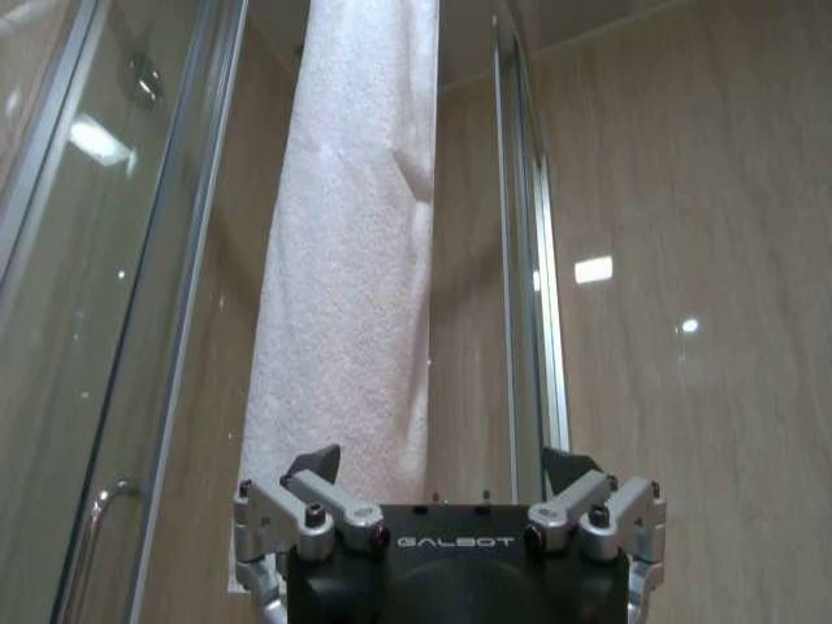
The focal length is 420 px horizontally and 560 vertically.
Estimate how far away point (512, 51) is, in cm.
98.5
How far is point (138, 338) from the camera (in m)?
0.525
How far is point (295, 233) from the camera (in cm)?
45.5
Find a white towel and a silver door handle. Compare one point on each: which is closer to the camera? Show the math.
White towel: at (339, 373), depth ~ 40.0 cm
Silver door handle: at (122, 488), depth ~ 46.7 cm
Depths: 40.0 < 46.7
Closer: white towel
